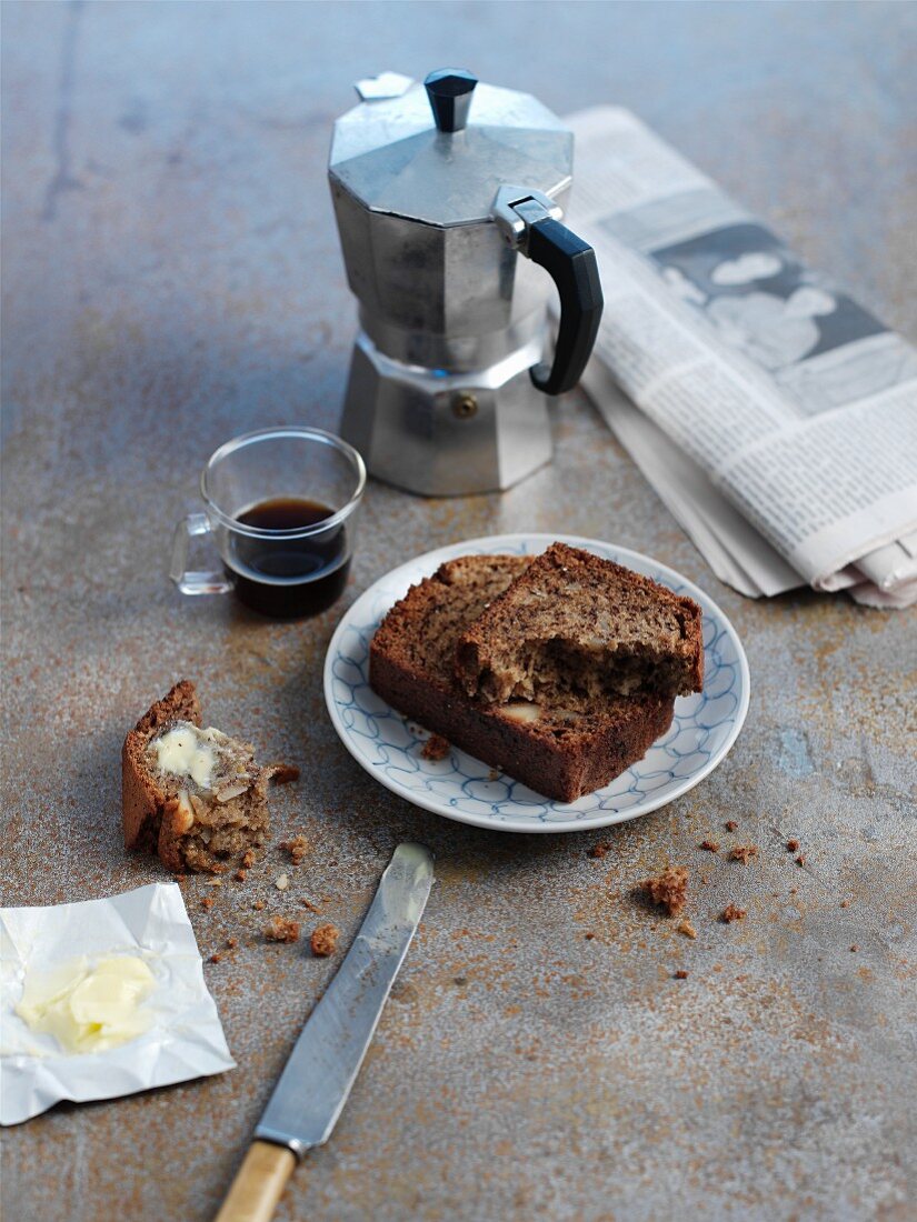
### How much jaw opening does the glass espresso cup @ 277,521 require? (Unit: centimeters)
About 7.4 centimeters

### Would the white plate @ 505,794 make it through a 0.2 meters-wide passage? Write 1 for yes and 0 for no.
1

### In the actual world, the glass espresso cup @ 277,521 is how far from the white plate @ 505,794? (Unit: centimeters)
About 17.2 centimeters

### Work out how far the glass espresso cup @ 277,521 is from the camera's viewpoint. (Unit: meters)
About 0.826 meters

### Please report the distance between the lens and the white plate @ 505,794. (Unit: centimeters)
About 73.3 centimeters

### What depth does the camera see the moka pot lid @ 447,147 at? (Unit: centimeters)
About 78.4 centimeters

